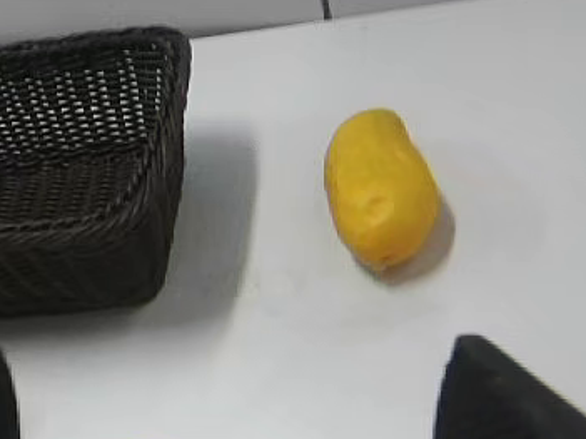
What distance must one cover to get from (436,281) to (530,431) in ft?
1.210

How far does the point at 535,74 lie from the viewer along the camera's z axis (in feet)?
1.835

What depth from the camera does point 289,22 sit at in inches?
26.54

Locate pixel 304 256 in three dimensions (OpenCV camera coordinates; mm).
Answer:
(7, 22, 490)

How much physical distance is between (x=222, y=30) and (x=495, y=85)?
241 mm

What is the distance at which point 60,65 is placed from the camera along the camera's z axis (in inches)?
21.77

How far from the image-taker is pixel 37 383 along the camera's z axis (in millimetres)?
466

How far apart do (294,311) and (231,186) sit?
119 millimetres

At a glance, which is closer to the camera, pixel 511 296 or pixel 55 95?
pixel 511 296

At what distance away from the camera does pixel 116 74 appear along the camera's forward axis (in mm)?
550

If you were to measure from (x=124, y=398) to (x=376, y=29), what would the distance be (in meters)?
0.345

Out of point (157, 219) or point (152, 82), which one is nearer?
point (157, 219)

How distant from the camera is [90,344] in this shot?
18.82 inches

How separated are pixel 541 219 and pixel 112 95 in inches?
11.41

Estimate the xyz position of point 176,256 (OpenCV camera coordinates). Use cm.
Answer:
(-7.4, 2.3, 51.3)

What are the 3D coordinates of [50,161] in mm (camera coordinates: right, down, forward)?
(-177, -43, 590)

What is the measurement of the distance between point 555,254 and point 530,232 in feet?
0.066

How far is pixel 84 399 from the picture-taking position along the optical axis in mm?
452

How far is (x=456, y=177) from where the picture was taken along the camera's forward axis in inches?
20.03

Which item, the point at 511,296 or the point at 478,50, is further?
the point at 478,50

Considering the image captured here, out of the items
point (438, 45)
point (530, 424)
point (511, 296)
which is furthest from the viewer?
point (438, 45)

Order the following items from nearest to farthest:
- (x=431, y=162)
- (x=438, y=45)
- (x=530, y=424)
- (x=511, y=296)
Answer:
(x=530, y=424), (x=511, y=296), (x=431, y=162), (x=438, y=45)

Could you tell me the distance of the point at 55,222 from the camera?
41.8cm
